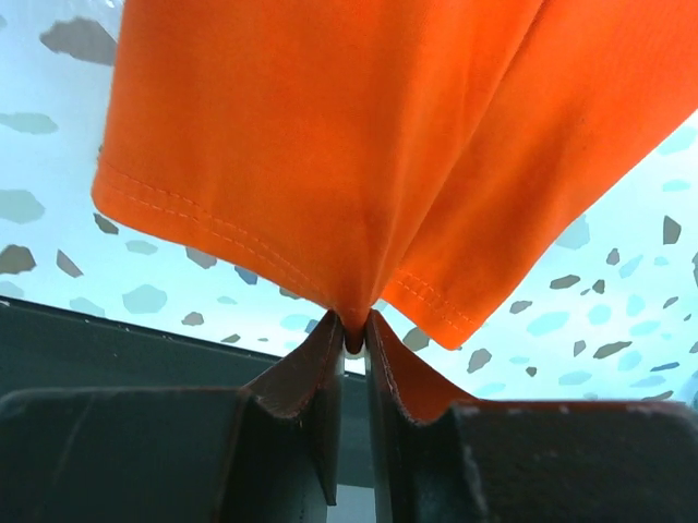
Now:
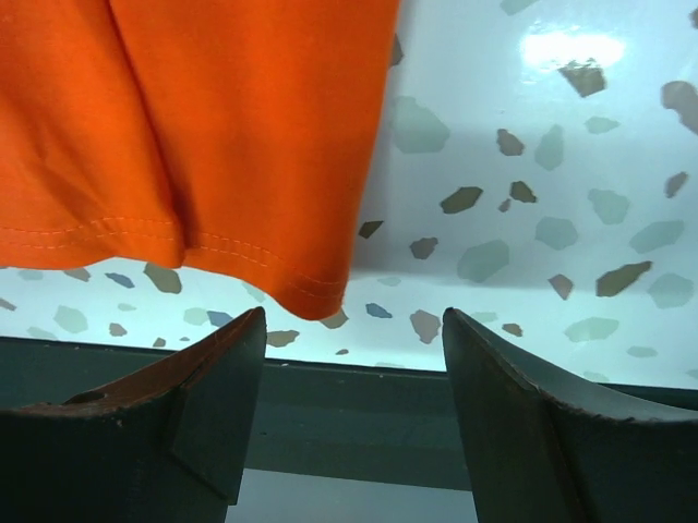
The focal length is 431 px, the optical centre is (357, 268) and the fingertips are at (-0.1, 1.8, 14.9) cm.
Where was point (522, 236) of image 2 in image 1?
[580, 312]
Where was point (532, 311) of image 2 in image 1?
[551, 360]
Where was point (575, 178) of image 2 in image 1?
[630, 285]
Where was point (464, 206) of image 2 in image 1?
[563, 286]
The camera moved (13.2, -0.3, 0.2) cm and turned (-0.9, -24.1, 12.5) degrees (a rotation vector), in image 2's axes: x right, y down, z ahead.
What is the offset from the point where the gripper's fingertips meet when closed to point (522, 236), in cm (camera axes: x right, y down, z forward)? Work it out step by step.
Match in image 1: (580, 312)
Lens distortion: small
Corrected for the turn = (580, 312) rotated by (0.9, 24.1, -12.5) degrees = (903, 226)
Disparity in x = 903 - 522 = 381 px
Pixels from centre = 903 - 357 = 546 px
Depth = (focal length · move right - pixels from centre · move ahead) / disparity = (431 · 13.2 - 546 · 0.2) / 381 = (5689.2 - 109.2) / 381 = 5580 / 381 = 14.6 cm
Right of the camera = (x - centre x) · depth / focal length = (522 - 357) · 14.6 / 431 = 5.6 cm
Down from the camera = (y - centre y) · depth / focal length = (236 - 268) · 14.6 / 431 = -1.1 cm
Offset = (right, down, depth) - fingertips = (5.6, -1.1, 14.6) - (-0.1, 1.8, 14.9) = (5.7, -2.9, -0.3) cm
Between the fingers? no
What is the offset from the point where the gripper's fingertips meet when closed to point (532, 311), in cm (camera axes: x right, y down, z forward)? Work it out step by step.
Match in image 1: (551, 360)
Lens distortion: small
Corrected for the turn = (551, 360) rotated by (0.9, 24.1, -12.5) degrees = (863, 301)
Disparity in x = 863 - 532 = 331 px
Pixels from centre = 863 - 357 = 506 px
Depth = (focal length · move right - pixels from centre · move ahead) / disparity = (431 · 13.2 - 506 · 0.2) / 331 = (5689.2 - 101.2) / 331 = 5588 / 331 = 16.9 cm
Right of the camera = (x - centre x) · depth / focal length = (532 - 357) · 16.9 / 431 = 6.9 cm
Down from the camera = (y - centre y) · depth / focal length = (311 - 268) · 16.9 / 431 = 1.7 cm
Offset = (right, down, depth) - fingertips = (6.9, 1.7, 16.9) - (-0.1, 1.8, 14.9) = (7.0, -0.1, 2.0) cm
Between the fingers? no
